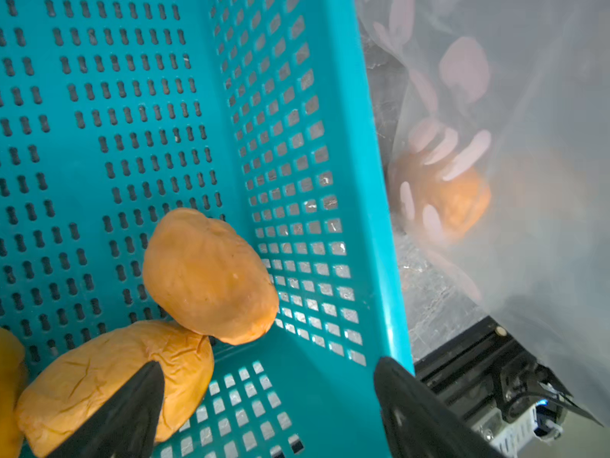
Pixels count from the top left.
- How big is the orange-brown oval potato near x=204, y=272 along its longest side? A rough figure will do.
- Roughly 8 cm.
